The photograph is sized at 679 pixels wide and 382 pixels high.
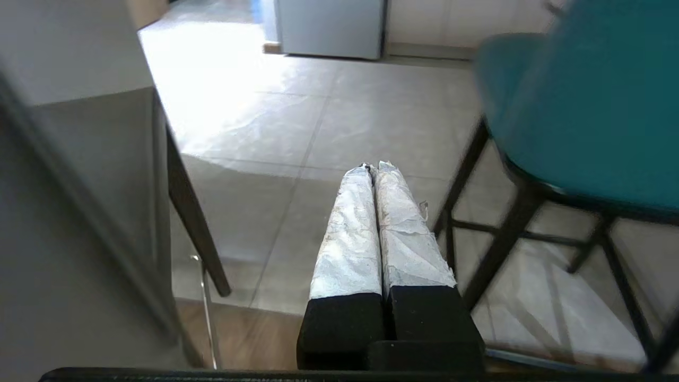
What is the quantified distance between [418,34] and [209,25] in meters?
1.589

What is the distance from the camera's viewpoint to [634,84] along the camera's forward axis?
0.273 metres

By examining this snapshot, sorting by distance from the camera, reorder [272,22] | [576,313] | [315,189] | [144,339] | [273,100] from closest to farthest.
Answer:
[144,339]
[576,313]
[315,189]
[273,100]
[272,22]

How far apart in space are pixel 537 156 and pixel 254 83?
1697mm

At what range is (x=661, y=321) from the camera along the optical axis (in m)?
0.771

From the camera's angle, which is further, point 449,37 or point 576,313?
point 449,37

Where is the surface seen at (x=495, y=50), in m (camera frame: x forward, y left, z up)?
(0.548, -0.249, 0.233)

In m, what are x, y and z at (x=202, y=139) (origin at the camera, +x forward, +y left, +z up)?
(1.424, 0.563, 0.233)

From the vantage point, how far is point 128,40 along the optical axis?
1.013 meters

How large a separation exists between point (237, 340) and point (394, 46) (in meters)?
1.888

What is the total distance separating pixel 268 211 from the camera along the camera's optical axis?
3.619 feet

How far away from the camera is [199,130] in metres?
1.474

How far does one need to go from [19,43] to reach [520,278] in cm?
129.7

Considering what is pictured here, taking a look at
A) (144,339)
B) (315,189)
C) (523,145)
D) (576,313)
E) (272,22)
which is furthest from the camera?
(272,22)

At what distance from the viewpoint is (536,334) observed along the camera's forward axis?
0.804m

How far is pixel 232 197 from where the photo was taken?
1.153 m

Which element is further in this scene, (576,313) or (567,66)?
(576,313)

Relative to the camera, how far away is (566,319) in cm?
83.2

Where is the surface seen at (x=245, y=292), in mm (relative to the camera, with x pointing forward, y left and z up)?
(886, 241, -248)

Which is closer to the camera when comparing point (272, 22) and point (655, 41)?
point (655, 41)

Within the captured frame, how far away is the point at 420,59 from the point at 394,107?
2.142 ft

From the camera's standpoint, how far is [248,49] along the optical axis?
221.4cm

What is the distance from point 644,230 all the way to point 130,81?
4.782 ft
